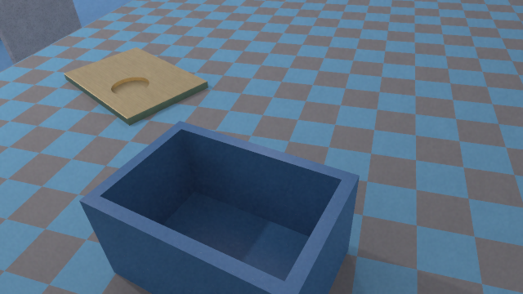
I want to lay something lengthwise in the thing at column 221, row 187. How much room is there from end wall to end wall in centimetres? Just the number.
12.2
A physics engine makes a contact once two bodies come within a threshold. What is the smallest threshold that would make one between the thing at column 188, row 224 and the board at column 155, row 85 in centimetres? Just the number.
13.4
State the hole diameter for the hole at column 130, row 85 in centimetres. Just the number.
4.6
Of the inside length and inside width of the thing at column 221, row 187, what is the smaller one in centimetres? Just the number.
7.6
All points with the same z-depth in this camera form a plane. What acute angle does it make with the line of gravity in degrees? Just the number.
38
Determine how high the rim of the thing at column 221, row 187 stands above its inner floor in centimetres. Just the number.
6.3
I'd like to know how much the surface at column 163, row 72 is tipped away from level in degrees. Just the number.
0
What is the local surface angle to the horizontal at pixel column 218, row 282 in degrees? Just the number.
90
